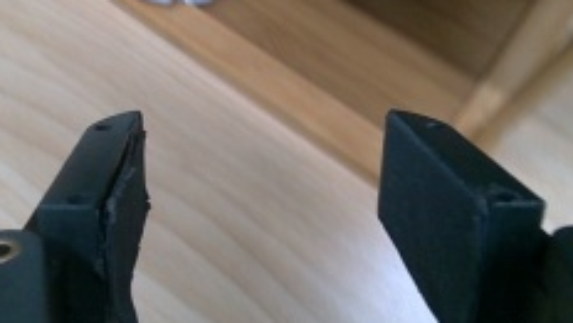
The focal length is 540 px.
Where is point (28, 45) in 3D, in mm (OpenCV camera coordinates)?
(-123, -55, 239)

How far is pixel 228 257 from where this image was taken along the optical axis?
0.217 meters

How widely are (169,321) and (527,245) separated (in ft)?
0.509

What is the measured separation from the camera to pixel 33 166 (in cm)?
21.6

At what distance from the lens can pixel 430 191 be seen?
0.287ft

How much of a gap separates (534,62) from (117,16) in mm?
211

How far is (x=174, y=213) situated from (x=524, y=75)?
184 mm

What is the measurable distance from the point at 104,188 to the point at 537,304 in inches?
2.35

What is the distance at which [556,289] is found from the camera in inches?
2.78

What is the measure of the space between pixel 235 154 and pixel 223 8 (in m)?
0.080

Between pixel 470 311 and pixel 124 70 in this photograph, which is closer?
pixel 470 311

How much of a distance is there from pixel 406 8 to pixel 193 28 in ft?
0.374

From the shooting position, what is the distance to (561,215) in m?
0.253

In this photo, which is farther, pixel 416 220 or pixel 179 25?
pixel 179 25

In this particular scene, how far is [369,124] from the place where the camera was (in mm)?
250

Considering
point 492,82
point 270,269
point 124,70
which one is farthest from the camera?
point 492,82

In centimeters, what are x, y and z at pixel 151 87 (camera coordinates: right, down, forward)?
(-6.3, -3.4, 24.2)

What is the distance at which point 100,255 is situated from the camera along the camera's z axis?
0.229ft

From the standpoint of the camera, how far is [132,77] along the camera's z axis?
0.242m

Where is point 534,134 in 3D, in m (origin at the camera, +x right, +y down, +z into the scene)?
(0.116, -0.014, 0.270)

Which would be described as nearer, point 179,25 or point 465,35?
point 179,25

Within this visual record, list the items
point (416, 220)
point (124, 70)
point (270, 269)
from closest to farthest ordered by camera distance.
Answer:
point (416, 220)
point (270, 269)
point (124, 70)

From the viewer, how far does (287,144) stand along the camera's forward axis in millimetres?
243
